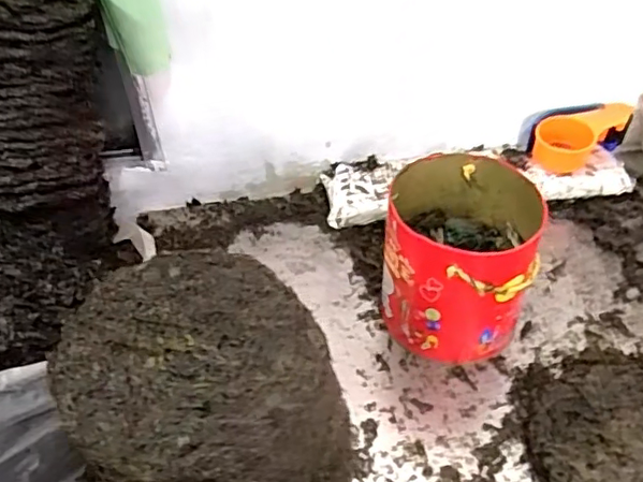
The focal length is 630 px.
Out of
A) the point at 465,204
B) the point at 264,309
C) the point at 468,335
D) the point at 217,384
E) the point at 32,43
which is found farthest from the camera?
the point at 465,204

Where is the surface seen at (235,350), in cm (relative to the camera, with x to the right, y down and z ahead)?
(-6.7, 8.3, 46.6)

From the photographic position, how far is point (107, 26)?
750mm

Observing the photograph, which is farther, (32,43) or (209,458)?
(32,43)

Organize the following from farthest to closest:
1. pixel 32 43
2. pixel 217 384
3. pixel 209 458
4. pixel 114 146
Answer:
pixel 114 146 > pixel 32 43 > pixel 217 384 > pixel 209 458

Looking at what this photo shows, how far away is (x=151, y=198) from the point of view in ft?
3.170

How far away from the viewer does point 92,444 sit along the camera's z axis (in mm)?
420

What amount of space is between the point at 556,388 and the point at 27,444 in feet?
1.845

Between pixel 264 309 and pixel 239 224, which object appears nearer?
pixel 264 309

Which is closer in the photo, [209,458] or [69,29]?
[209,458]

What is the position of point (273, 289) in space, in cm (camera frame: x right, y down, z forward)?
(-4.2, 4.1, 51.2)

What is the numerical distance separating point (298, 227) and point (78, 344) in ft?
1.625

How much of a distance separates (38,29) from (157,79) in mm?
188

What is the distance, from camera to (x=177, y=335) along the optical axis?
48.0 centimetres

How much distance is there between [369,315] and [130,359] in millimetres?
401

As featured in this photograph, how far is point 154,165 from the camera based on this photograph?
0.934m

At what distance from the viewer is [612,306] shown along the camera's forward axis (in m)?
0.813

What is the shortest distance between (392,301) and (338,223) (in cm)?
20.2

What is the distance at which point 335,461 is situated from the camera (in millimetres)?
530

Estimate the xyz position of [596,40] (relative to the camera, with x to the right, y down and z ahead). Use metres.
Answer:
(0.379, -0.280, 0.921)

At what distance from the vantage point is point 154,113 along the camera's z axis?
868 mm

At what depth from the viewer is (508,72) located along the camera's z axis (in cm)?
93.7

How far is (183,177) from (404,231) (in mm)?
423
